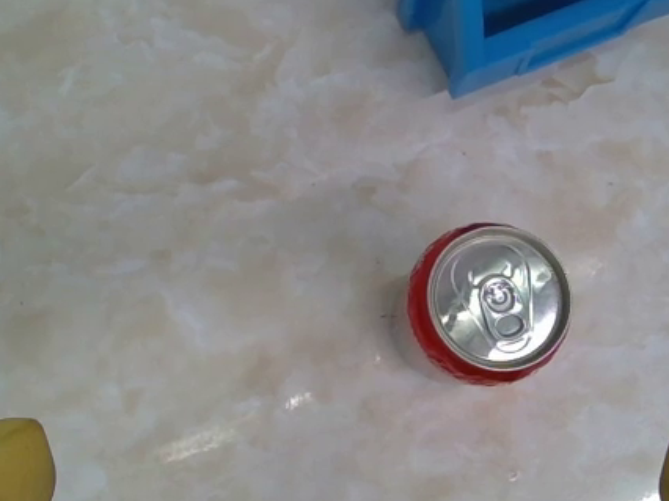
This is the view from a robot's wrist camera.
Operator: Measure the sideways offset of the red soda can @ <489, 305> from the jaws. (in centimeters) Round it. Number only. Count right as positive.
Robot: +5
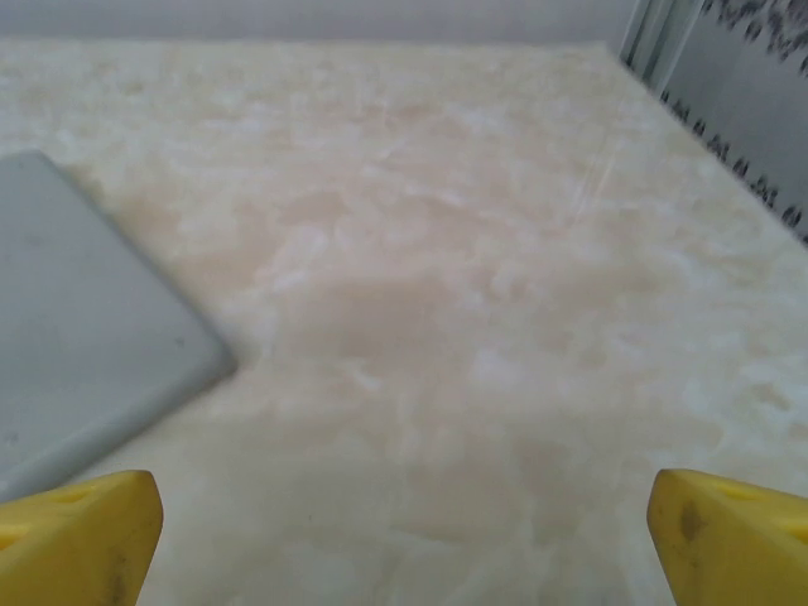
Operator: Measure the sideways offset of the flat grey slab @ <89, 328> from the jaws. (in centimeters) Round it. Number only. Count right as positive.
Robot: -11
